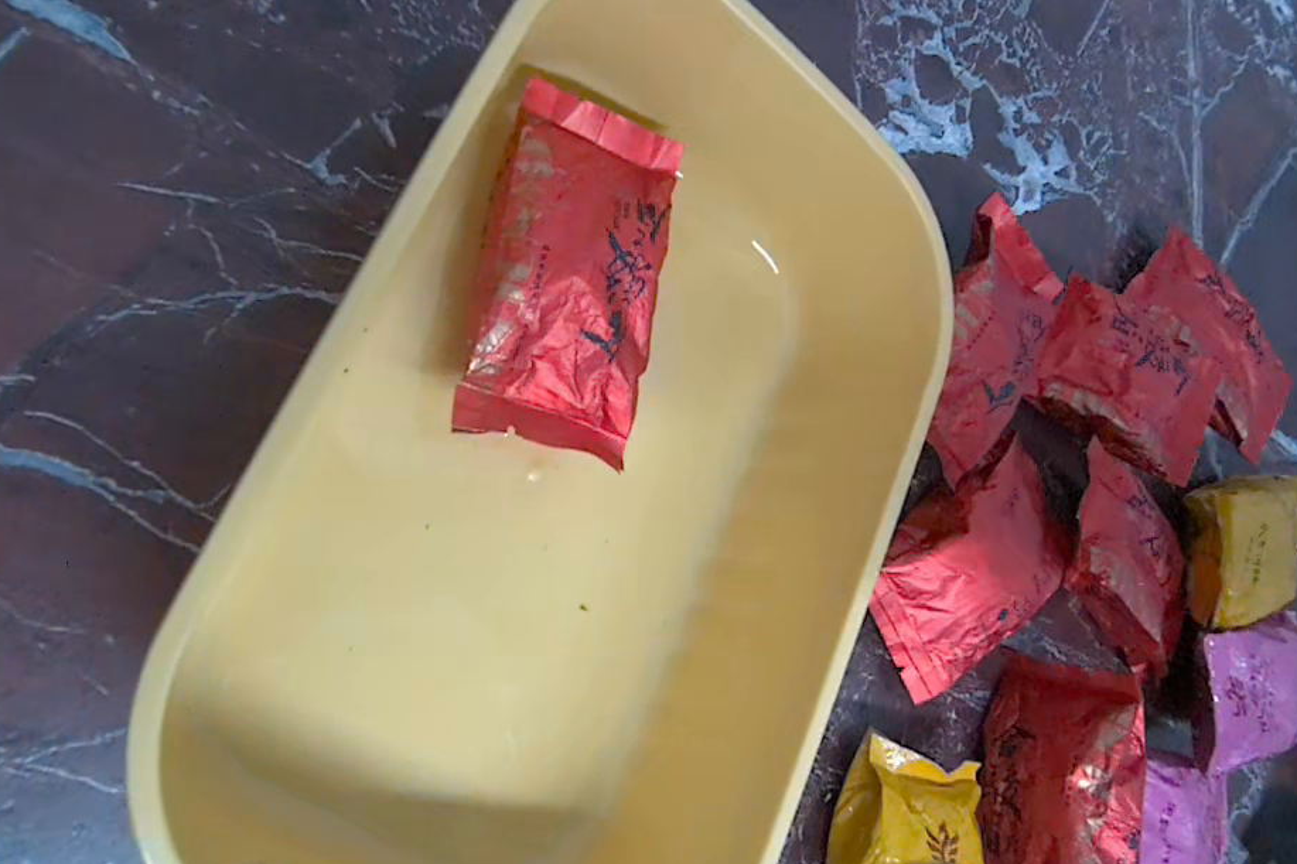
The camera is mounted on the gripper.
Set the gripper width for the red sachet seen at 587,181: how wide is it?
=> 51 millimeters
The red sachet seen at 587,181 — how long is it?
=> 98 millimeters
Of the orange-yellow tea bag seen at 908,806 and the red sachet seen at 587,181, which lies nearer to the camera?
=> The red sachet
